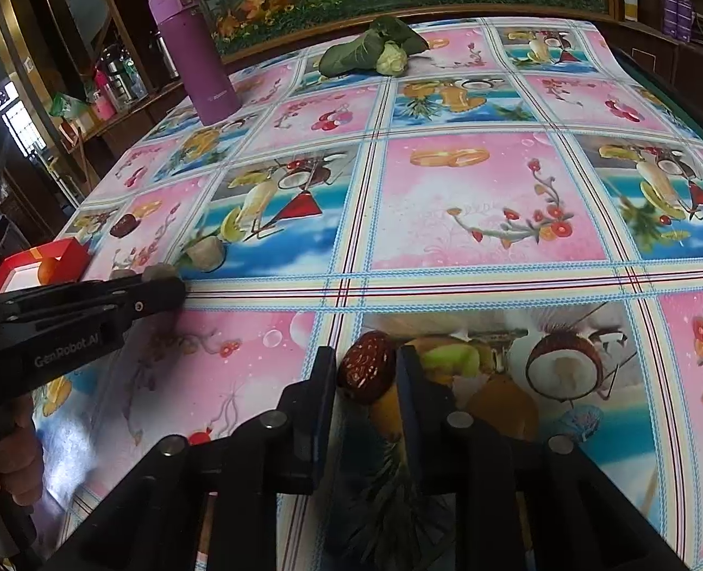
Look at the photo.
Tell me the distance from the viewpoint to the spot at (594, 174).
1) 326 millimeters 2) 168 millimeters
2
Tell me the distance from the viewpoint to the spot at (196, 187).
1) 185 millimeters 2) 79 millimeters 3) 282 millimeters 4) 121 millimeters
3
Tell me the distance from the viewpoint to the spot at (163, 309).
1) 252 millimeters 2) 173 millimeters 3) 119 millimeters
2
Tell me the distance from the viewpoint to the spot at (356, 0).
1) 922 millimeters 2) 476 millimeters
1
Tell me the distance from the viewpoint to the spot at (403, 127).
1) 249 millimeters 2) 408 millimeters
1
